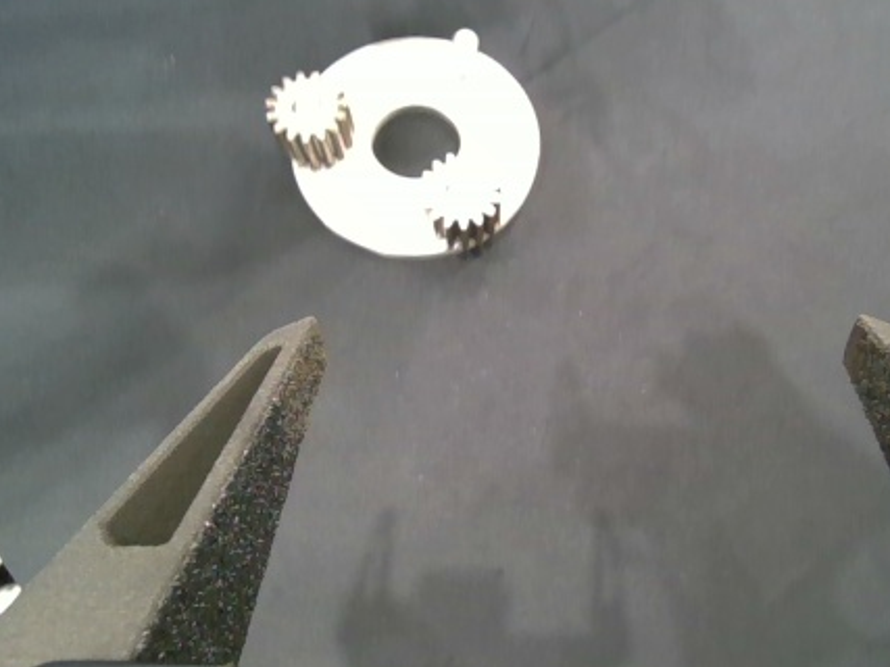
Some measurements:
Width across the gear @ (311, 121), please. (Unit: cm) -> 4.2 centimeters, roughly.
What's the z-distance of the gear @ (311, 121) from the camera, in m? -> Depth: 0.350 meters.
